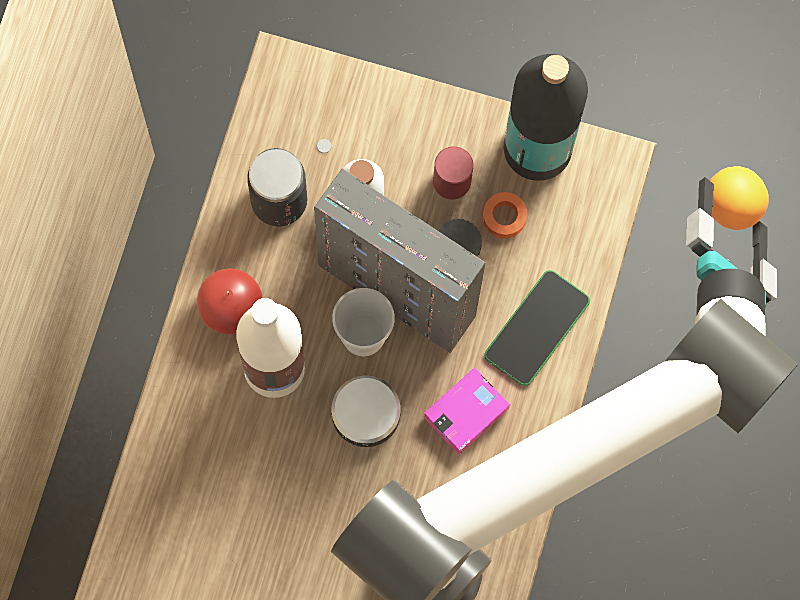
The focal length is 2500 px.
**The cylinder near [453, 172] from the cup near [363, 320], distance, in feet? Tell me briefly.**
I'd say 0.7 ft.

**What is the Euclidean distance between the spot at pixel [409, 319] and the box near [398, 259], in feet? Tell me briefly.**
It's about 0.8 ft.

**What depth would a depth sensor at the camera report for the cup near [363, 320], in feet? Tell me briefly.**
Close to 10.3 ft.

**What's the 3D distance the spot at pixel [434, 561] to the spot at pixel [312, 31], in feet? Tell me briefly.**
roughly 5.5 ft

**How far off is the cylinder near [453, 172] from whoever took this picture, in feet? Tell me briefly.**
It's roughly 10.2 ft from the lens.

